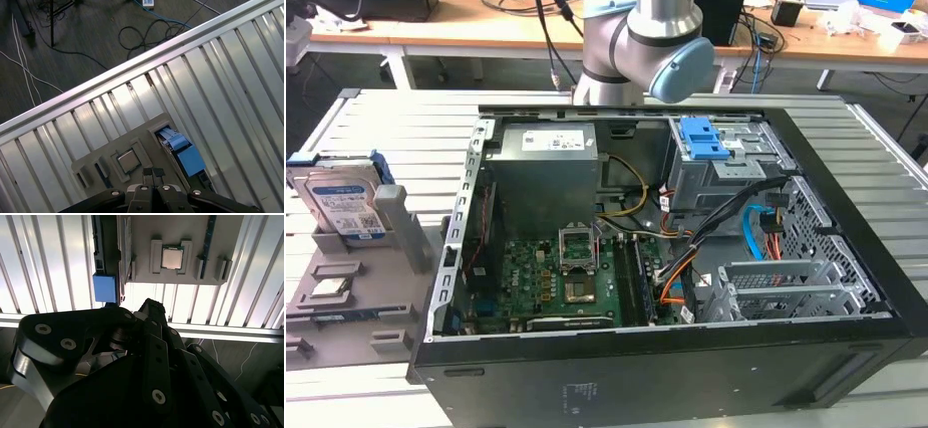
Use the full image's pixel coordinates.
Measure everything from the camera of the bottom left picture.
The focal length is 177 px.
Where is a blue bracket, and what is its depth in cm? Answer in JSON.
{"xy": [105, 288], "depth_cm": 16.6}
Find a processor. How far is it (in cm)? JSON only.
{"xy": [173, 258], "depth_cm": 28.6}
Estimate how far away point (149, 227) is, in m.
0.271
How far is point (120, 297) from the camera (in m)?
0.176
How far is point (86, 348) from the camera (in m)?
0.093
